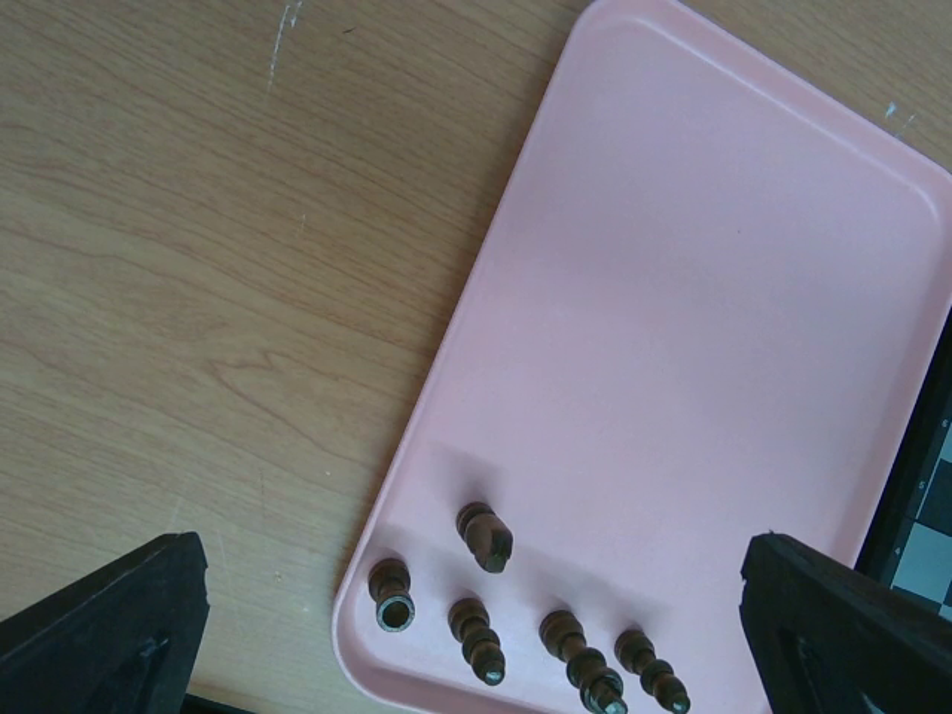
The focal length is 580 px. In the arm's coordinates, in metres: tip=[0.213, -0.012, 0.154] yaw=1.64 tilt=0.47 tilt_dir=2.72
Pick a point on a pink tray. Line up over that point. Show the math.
Pink tray: pixel (714, 298)
Where the gripper would land: (393, 437)
Error right in the image ≈ 0.144 m
Error up in the image ≈ 0.058 m
Image right, in the arm's axes = (cos(yaw), sin(yaw)) = (cos(1.64), sin(1.64)) = (-0.069, 0.998)
Image up, in the arm's axes = (-sin(yaw), cos(yaw)) = (-0.998, -0.069)
Move = error right * image right + error up * image up = 0.144 * (-0.069, 0.998) + 0.058 * (-0.998, -0.069) = (-0.068, 0.140) m
Goal = tip + move = (0.213, -0.012) + (-0.068, 0.140) = (0.145, 0.128) m
Distance to move = sqrt((-0.068)^2 + 0.140^2) = 0.156 m
Lined up already (within 0.02 m)? 0.156 >= 0.02, so no
